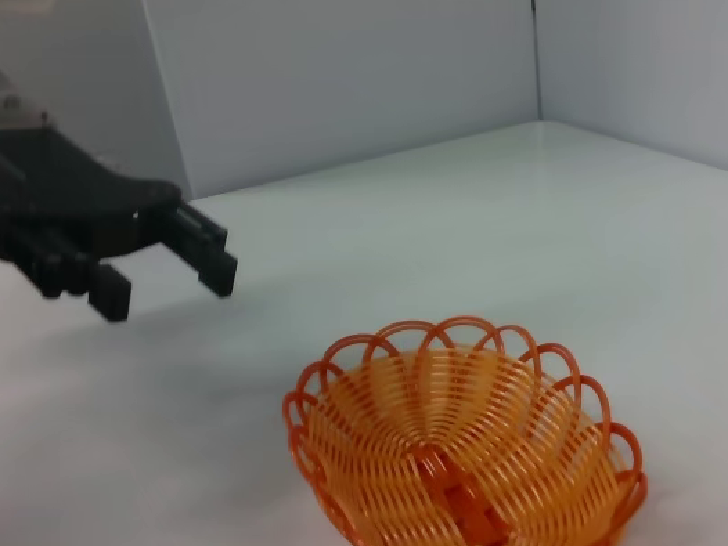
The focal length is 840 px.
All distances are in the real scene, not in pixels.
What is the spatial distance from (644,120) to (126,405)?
1.724ft

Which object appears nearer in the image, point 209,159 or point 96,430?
point 96,430

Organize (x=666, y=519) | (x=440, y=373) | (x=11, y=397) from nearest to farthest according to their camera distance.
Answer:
(x=666, y=519) → (x=440, y=373) → (x=11, y=397)

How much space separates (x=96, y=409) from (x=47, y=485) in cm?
6.5

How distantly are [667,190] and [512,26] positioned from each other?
12.63 inches

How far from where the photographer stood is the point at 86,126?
3.468ft

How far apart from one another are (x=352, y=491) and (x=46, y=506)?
0.477 feet

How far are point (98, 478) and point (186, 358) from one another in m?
0.114

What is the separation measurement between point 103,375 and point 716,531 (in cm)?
34.0

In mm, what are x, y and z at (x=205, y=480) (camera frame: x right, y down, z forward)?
(-70, 92, 377)

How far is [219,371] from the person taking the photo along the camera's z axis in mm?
474

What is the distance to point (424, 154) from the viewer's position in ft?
2.821

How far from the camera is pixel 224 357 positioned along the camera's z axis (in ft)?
1.601

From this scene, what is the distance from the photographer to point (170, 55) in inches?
31.48

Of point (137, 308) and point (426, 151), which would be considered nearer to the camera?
point (137, 308)

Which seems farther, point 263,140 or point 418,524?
point 263,140

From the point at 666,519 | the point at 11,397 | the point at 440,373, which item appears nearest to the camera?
the point at 666,519

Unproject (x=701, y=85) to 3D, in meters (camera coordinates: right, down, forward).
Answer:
(0.273, -0.153, 0.673)

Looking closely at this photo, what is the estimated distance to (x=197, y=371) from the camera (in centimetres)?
47.8

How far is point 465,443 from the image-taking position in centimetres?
35.4

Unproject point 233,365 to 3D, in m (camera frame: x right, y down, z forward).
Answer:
(-0.074, 0.052, 0.477)

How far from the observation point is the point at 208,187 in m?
0.851

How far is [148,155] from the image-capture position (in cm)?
107.0
